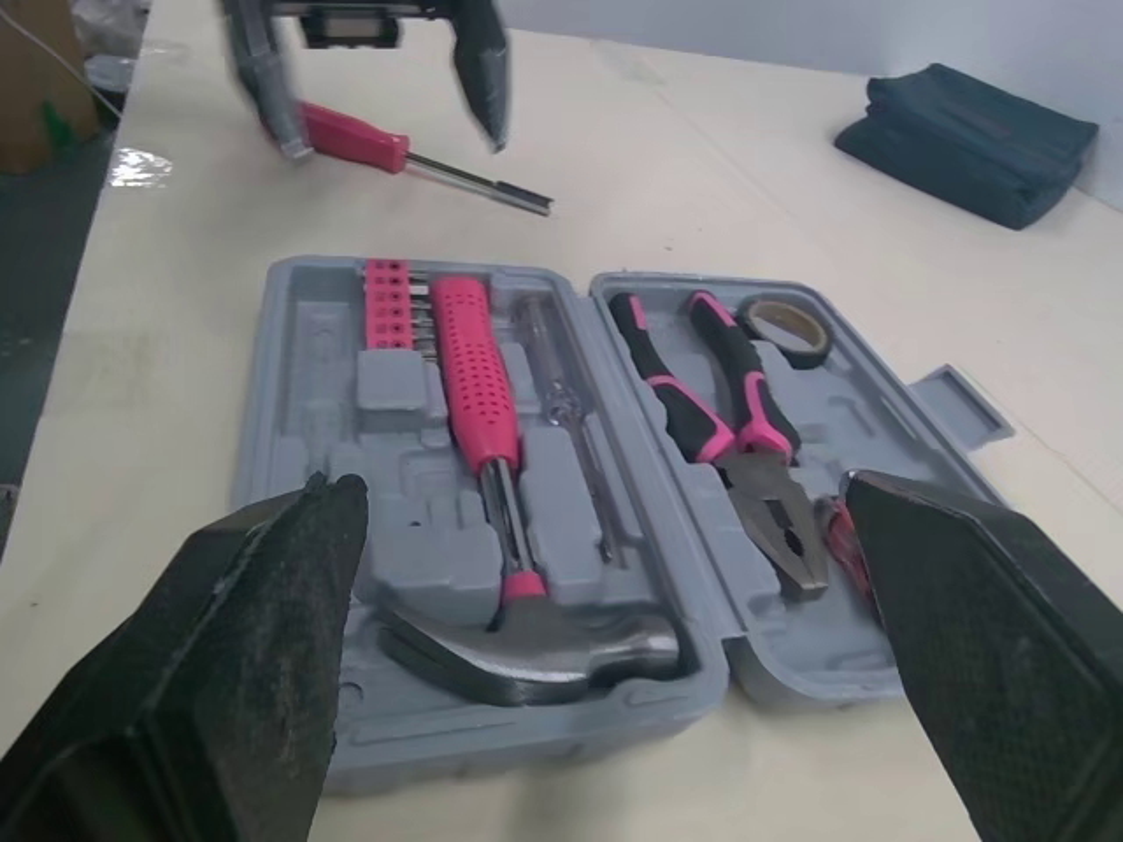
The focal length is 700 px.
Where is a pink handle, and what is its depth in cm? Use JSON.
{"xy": [481, 407], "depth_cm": 22.5}
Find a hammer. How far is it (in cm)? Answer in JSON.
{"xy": [536, 656], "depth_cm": 16.6}
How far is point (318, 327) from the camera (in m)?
0.26
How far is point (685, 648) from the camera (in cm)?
17.9
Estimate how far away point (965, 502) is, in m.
0.07
